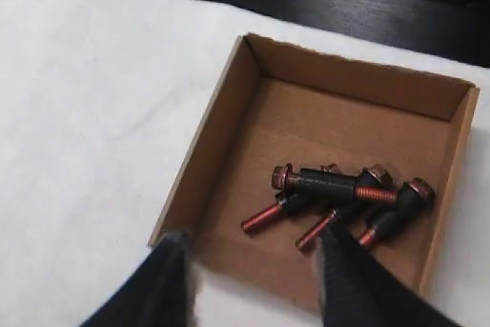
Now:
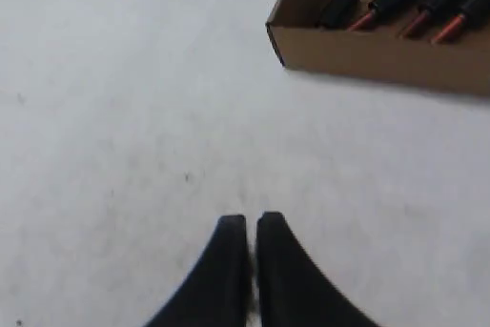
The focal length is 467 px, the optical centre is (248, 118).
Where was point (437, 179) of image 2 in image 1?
hidden
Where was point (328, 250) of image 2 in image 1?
out of view
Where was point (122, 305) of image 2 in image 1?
out of view
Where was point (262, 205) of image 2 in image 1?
hidden
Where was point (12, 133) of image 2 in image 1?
out of view
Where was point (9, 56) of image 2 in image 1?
out of view
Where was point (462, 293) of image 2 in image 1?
out of view
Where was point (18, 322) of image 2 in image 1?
out of view
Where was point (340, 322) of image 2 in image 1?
on the gripper
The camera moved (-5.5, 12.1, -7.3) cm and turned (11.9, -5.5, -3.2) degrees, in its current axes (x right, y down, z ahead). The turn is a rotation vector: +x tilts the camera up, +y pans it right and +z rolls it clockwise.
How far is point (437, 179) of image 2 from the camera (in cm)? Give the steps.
Same point in image 1: hidden, so can't triangulate
Depth ≈ 31.4 cm
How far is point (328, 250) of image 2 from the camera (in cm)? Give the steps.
Same point in image 1: out of view, so can't triangulate
Depth ≈ 30.7 cm
